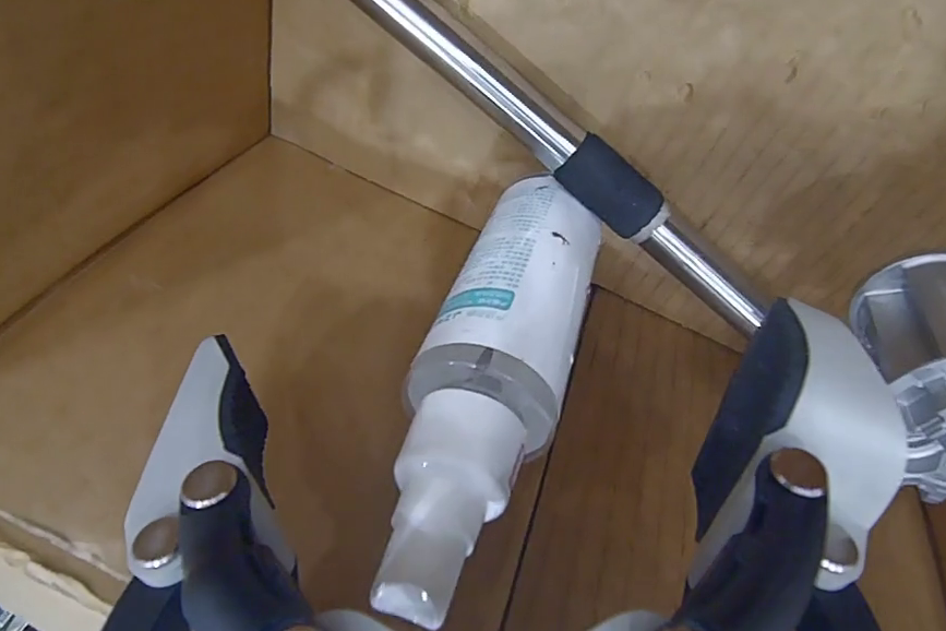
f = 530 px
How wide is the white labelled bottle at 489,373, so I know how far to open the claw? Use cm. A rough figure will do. ~4 centimetres
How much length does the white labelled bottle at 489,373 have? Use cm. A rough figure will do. ~12 centimetres
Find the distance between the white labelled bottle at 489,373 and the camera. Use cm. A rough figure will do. ~12 centimetres
